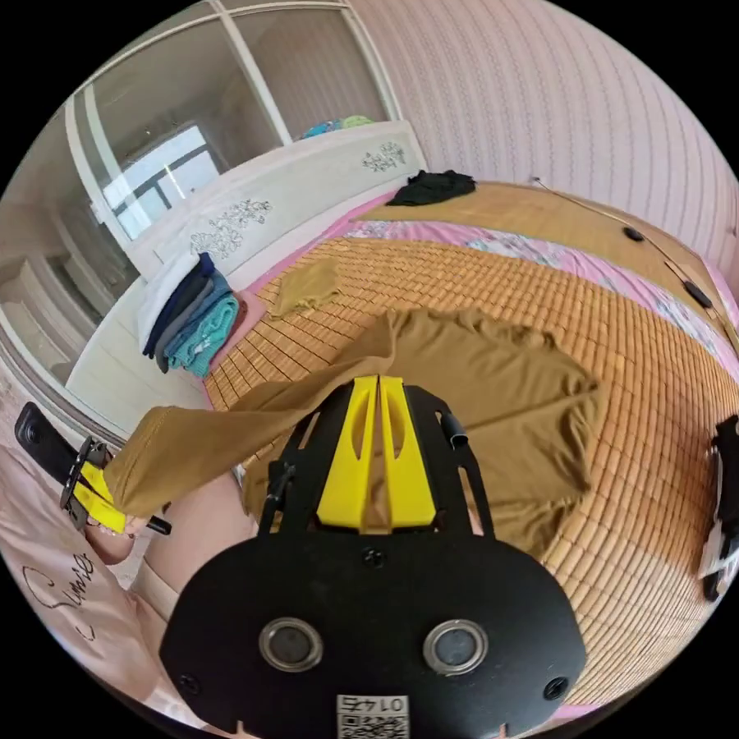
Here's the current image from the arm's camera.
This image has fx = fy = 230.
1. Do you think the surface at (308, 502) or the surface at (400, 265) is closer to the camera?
surface at (308, 502)
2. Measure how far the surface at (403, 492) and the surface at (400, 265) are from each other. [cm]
63.3
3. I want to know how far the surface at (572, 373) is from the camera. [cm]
27.8
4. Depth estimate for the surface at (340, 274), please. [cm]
63.6
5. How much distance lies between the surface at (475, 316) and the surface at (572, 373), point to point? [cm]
20.1
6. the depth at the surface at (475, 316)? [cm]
39.9
